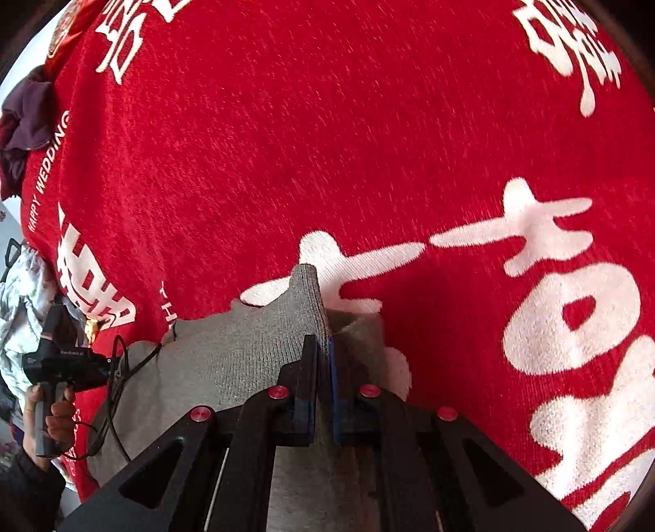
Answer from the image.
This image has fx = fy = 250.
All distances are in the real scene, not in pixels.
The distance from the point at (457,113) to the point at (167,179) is 274 millimetres.
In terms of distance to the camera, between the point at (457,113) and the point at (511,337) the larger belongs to the point at (457,113).
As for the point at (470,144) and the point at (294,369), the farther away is the point at (470,144).
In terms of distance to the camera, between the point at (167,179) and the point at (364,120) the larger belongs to the point at (167,179).
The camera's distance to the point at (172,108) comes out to 168 millimetres.
